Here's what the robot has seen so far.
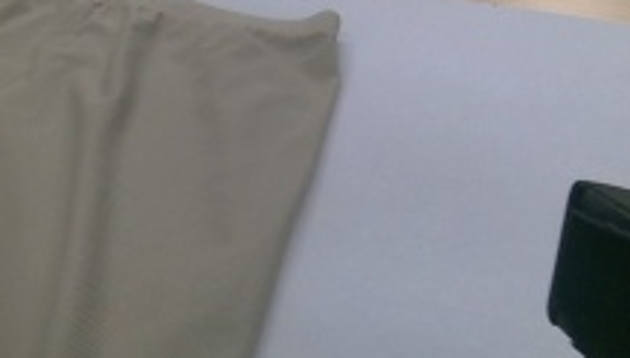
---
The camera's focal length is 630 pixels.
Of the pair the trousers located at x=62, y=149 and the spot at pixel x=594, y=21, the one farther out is the spot at pixel x=594, y=21.
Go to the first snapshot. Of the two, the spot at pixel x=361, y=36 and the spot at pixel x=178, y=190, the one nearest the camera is the spot at pixel x=178, y=190.
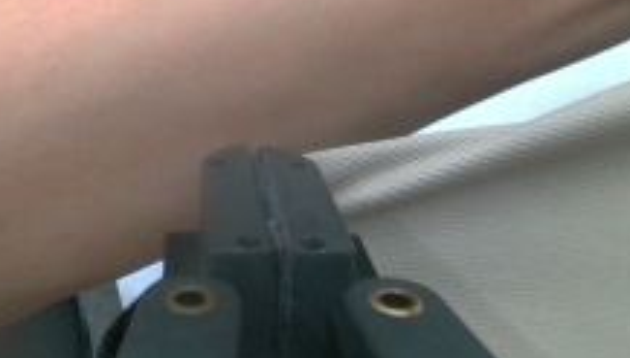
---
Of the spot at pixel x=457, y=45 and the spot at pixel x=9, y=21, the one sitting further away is the spot at pixel x=457, y=45.
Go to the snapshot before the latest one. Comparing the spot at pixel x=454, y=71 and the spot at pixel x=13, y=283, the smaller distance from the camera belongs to the spot at pixel x=13, y=283.
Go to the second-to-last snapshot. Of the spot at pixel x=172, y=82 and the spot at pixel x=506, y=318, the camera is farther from the spot at pixel x=172, y=82.
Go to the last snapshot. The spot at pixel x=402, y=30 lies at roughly 16.5 centimetres from the camera.
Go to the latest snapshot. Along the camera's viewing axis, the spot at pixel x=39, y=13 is 14.5 centimetres out.
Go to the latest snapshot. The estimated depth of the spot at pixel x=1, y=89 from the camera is 13.9 centimetres.
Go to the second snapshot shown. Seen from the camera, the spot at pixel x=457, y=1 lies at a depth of 16.6 centimetres.
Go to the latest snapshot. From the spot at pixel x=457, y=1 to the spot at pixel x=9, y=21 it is 11.2 centimetres.
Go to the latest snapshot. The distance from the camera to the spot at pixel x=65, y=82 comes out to 14.3 centimetres.
